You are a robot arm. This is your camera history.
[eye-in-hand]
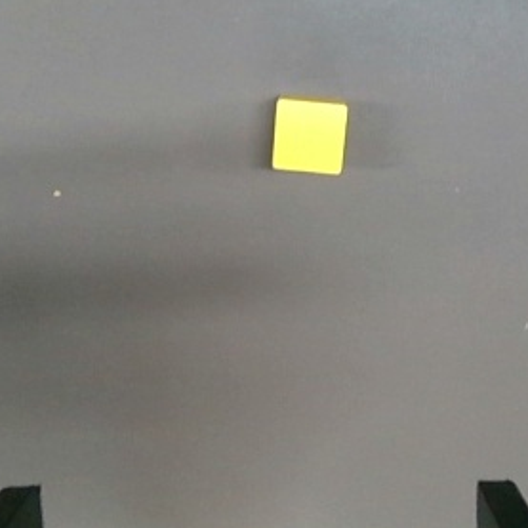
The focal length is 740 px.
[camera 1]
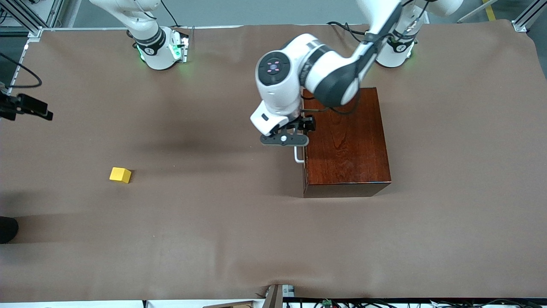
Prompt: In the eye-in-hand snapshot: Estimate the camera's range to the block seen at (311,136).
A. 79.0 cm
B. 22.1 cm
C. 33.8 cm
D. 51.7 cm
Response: D

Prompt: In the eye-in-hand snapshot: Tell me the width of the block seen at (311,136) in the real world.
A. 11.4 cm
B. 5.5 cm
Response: B

